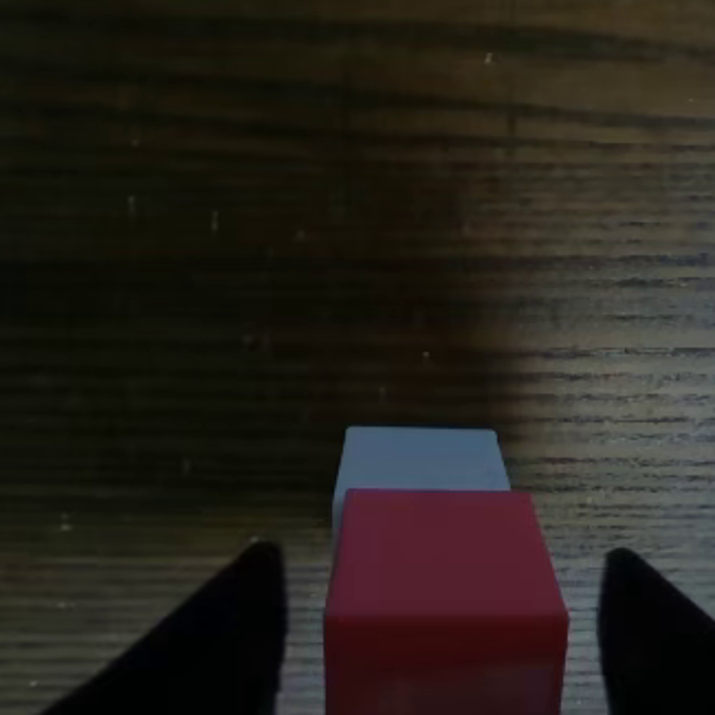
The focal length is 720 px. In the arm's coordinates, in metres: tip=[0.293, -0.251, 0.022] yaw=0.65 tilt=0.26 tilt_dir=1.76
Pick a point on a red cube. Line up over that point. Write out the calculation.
Red cube: pixel (447, 612)
Going straight down, the gripper lands at: (435, 591)
Gap right in the image ≈ 0.001 m
Gap up in the image ≈ 0.011 m (measured parallel to the ground, though from here the point appears below the landing spot)
Image right, in the arm's axes = (cos(yaw), sin(yaw)) = (cos(0.65), sin(0.65)) = (0.796, 0.605)
Image up, in the arm's axes = (-sin(yaw), cos(yaw)) = (-0.605, 0.796)
Move = gap right * image right + gap up * image up = 0.001 * (0.796, 0.605) + 0.011 * (-0.605, 0.796) = (-0.006, 0.009) m
New position = tip + move = (0.293, -0.251) + (-0.006, 0.009) = (0.287, -0.242) m
Distance to move = sqrt((-0.006)^2 + 0.009^2) = 0.011 m
Lined up to begin with (within 0.02 m)? 0.011 < 0.02, so yes
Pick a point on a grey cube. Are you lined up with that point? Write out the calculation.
Grey cube: pixel (421, 458)
Going straight down, the gripper lands at: (435, 591)
Gap right in the image ≈ -0.001 m
Gap up in the image ≈ 0.011 m
Image right, in the arm's axes = (cos(yaw), sin(yaw)) = (cos(0.65), sin(0.65)) = (0.796, 0.605)
Image up, in the arm's axes = (-sin(yaw), cos(yaw)) = (-0.605, 0.796)
Move = gap right * image right + gap up * image up = -0.001 * (0.796, 0.605) + 0.011 * (-0.605, 0.796) = (-0.007, 0.008) m
New position = tip + move = (0.293, -0.251) + (-0.007, 0.008) = (0.286, -0.243) m
Distance to move = sqrt((-0.007)^2 + 0.008^2) = 0.011 m
Lined up (within 0.02 m)? 0.011 < 0.02, so yes
